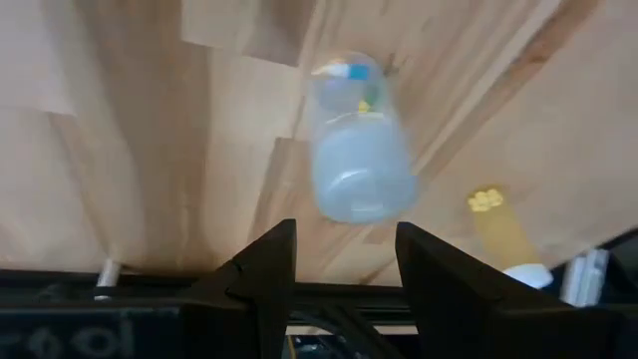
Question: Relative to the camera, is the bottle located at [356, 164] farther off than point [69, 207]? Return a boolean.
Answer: false

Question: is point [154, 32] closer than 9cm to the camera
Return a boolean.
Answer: false

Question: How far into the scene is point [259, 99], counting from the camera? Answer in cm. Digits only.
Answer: 14.3

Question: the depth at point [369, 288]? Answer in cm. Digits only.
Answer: 31.6

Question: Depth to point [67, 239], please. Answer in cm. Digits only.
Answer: 21.4

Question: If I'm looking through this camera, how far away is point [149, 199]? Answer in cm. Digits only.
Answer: 18.9

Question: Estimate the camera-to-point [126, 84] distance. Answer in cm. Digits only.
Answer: 13.2

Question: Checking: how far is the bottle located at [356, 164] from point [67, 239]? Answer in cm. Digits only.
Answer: 21.9

